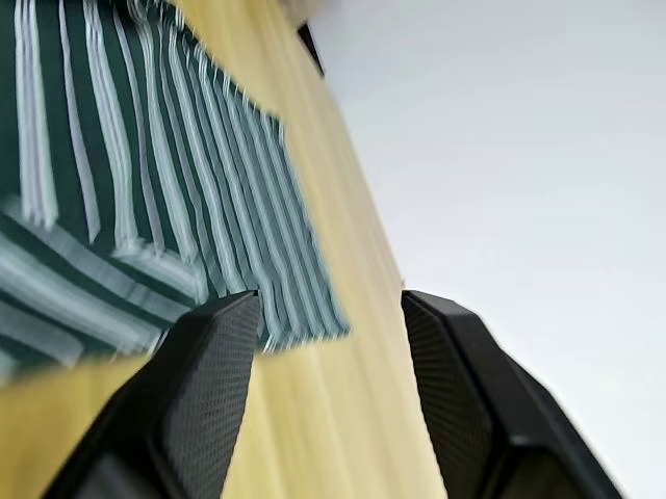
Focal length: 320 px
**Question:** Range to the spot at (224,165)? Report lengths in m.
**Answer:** 0.266

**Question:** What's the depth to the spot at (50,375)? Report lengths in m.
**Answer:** 0.116

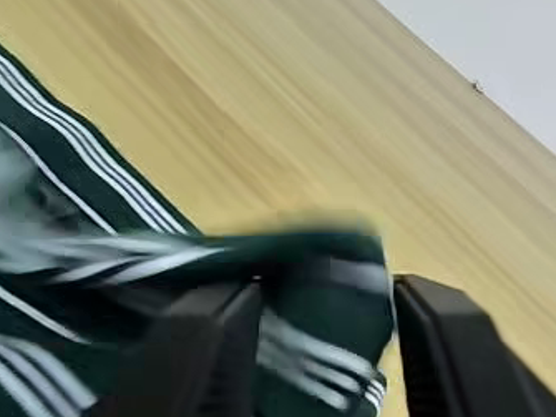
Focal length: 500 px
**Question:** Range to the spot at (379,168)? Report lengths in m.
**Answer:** 0.296

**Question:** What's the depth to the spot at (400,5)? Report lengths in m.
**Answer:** 0.488

